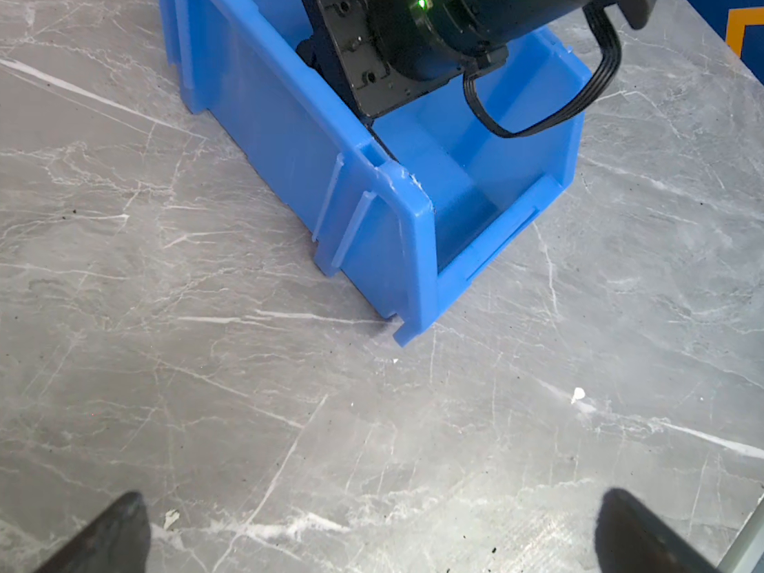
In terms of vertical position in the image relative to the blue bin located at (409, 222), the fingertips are further down.
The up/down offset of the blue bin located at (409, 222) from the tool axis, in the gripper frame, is 14 mm up.
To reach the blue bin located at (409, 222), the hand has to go right.
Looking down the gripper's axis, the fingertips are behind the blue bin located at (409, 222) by 113 mm.
